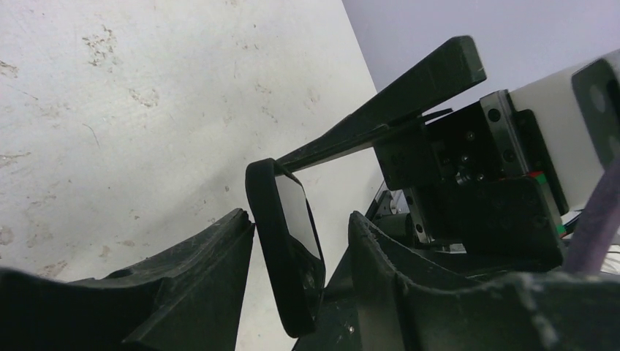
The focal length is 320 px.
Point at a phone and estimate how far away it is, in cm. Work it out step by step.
Position in the image: (274, 189)
Endpoints: (266, 158), (313, 331)
Size in the image = sqrt((313 - 266)^2 + (331 - 158)^2) = 179 px
True size ≈ 7.1 cm
Depth = focal length * true size / size in the image = 320 * 7.1 / 179 = 12.7 cm
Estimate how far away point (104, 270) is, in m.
0.223
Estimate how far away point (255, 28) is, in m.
0.401
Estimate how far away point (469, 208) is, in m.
0.165
